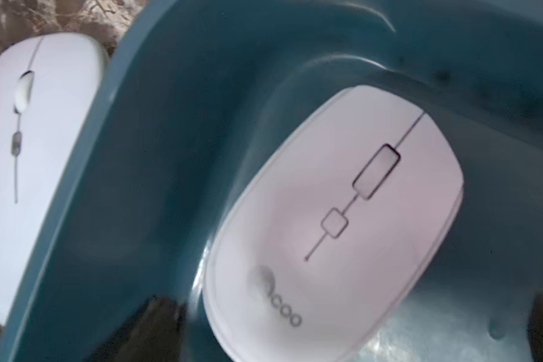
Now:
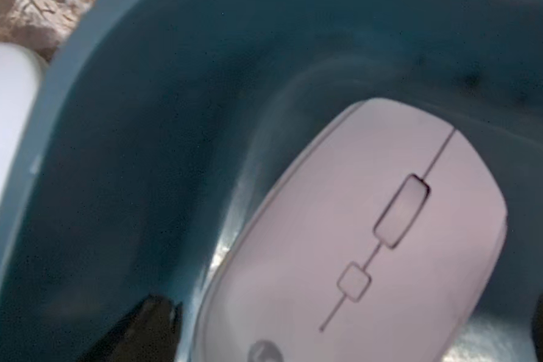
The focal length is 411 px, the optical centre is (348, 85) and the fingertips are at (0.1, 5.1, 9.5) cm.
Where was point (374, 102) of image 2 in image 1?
[360, 88]
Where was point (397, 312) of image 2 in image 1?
[369, 249]
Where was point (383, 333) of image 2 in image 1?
[356, 265]
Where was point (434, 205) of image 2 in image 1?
[402, 169]
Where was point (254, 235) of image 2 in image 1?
[258, 183]
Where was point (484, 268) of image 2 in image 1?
[444, 222]
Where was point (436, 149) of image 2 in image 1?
[407, 126]
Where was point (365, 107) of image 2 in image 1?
[353, 92]
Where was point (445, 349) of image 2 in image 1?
[407, 284]
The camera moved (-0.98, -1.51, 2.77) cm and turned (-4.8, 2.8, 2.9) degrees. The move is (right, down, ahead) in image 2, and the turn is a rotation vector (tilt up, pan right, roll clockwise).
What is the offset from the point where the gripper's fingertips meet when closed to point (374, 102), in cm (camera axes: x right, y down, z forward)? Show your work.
In image 1: (360, 88)
Lens distortion: small
Corrected for the turn = (360, 88) rotated by (4.8, -2.8, -2.9) degrees = (339, 53)
Disparity in y = 53 − 102 = -49 px
Pixels from centre = 53 − 85 = -32 px
Depth = (focal length × move down − pixels from centre × move ahead) / disparity = (411 × (-1.51) − (-32) × 2.77) / (-49) = (-620.61 − (-88.64)) / (-49) = -531.97 / (-49) = 10.9 cm
Right of the camera = (x − centre x) × depth / focal length = (374 − 348) × 10.9 / 411 = 0.7 cm
Down from the camera = (y − centre y) × depth / focal length = (102 − 85) × 10.9 / 411 = 0.5 cm
From the fingertips = (right, down, depth) − fingertips = (0.7, 0.5, 10.9) − (0.1, 5.1, 9.5) = (0.6, -4.6, 1.4) cm
Would the fingertips close on that exact spot? no
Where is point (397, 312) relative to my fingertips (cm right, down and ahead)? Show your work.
In image 1: (369, 249)
Lens distortion: small
Corrected for the turn = (369, 249) rotated by (4.8, -2.8, -2.9) degrees = (356, 209)
Disparity in y = 209 − 312 = -103 px
Pixels from centre = 209 − 85 = 124 px
Depth = (focal length × move down − pixels from centre × move ahead) / disparity = (411 × (-1.51) − 124 × 2.77) / (-103) = (-620.61 − 343.48) / (-103) = -964.09 / (-103) = 9.4 cm
Right of the camera ≈ 1.1 cm
Down from the camera ≈ 4.8 cm
From the fingertips = (right, down, depth) − fingertips = (1.1, 4.8, 9.4) − (0.1, 5.1, 9.5) = (1.0, -0.3, -0.1) cm
Would the fingertips close on that exact spot? yes
